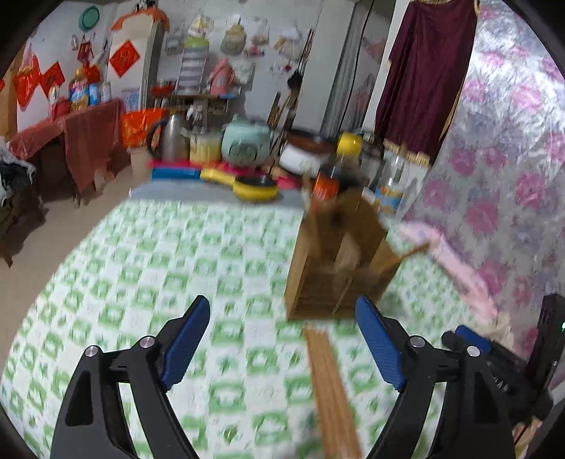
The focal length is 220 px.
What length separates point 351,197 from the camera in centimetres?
28.3

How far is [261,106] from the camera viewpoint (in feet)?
6.621

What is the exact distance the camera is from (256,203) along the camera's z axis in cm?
66.8

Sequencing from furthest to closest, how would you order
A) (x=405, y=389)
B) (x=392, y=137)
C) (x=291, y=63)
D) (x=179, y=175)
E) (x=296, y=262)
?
(x=291, y=63) → (x=392, y=137) → (x=179, y=175) → (x=296, y=262) → (x=405, y=389)

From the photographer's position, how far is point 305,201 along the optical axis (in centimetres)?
74.3

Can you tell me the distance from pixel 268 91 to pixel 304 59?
20.78 inches

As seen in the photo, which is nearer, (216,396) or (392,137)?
(216,396)

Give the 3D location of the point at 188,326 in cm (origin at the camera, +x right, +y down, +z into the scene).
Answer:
(-4.4, 3.9, 8.8)

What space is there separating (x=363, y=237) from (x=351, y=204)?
0.203 ft

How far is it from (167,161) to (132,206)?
17.26 inches

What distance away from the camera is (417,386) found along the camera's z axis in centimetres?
5.1

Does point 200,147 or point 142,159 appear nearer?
point 200,147

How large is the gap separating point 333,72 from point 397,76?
1234mm

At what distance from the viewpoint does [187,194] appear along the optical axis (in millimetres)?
638

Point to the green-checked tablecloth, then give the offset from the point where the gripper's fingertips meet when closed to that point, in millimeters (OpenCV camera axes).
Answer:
[176, 268], offset (-193, 16, 226)

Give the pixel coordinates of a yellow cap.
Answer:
(349, 144)

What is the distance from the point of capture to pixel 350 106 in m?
1.556

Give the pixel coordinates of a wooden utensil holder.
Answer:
(334, 261)

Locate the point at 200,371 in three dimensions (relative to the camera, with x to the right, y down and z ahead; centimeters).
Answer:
(-10.3, 16.2, 21.9)

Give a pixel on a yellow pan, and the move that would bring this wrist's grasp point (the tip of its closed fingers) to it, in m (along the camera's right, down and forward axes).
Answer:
(254, 186), offset (-0.093, -0.206, 0.541)

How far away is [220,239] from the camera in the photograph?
457mm
